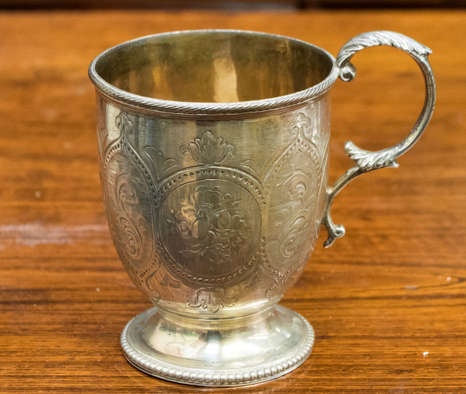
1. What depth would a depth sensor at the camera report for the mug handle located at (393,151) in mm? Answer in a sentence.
I'd say 326 mm.
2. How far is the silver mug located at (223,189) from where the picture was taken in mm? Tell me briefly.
Depth: 301 mm.
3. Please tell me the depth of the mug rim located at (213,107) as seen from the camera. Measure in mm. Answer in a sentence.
It's roughly 289 mm from the lens.
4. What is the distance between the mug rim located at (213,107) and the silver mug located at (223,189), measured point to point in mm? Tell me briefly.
Close to 26 mm.
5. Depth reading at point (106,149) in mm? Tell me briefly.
Around 317 mm.
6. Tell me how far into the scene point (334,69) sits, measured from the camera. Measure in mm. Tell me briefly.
Somewhere near 317 mm.
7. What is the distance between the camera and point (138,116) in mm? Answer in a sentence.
Its depth is about 301 mm.
